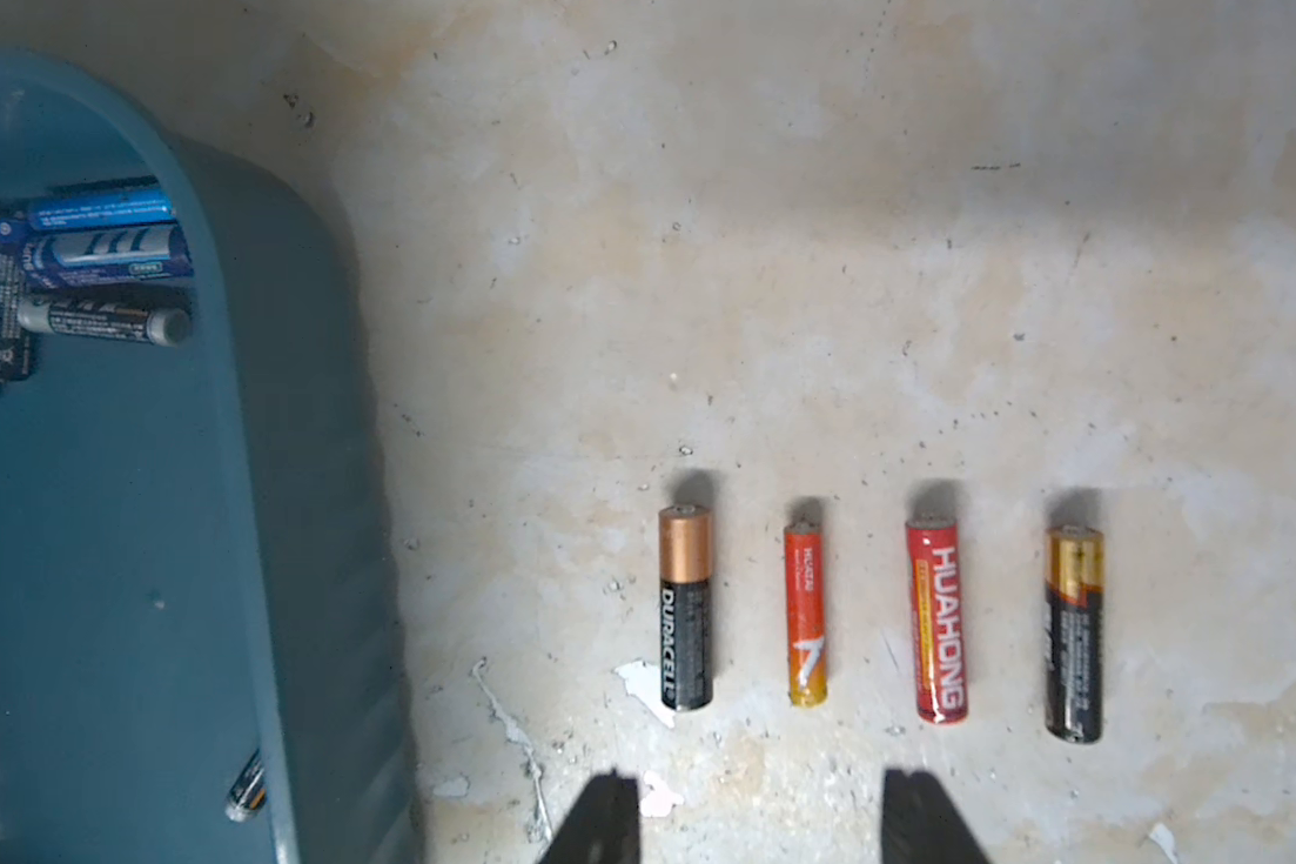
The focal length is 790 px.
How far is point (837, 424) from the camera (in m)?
0.209
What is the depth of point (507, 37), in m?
0.210
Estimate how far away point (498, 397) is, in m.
0.216
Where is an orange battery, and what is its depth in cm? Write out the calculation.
Location: (807, 548)
Edges: (802, 521), (808, 706)
Span in pixels = √((808 - 802)² + (706 - 521)²) = 185 px
Actual span ≈ 4.5 cm
Distance = focal length × actual span / span in pixels = 790 × 4.5 / 185 = 19.2 cm
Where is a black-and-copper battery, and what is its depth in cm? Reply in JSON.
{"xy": [682, 518], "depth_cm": 20.3}
